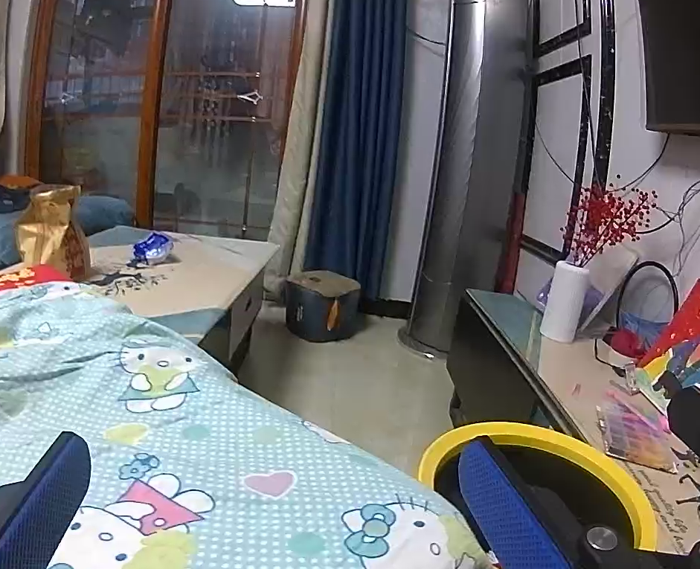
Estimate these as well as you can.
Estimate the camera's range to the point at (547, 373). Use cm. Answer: Looks like 88.4 cm.
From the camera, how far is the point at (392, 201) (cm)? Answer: About 224.0 cm.
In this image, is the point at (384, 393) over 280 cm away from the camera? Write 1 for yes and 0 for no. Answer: 0
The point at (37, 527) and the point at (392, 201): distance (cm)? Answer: roughly 223.9 cm
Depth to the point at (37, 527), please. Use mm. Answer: I'd estimate 65 mm.
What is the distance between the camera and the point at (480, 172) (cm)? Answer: I'd say 181.1 cm.
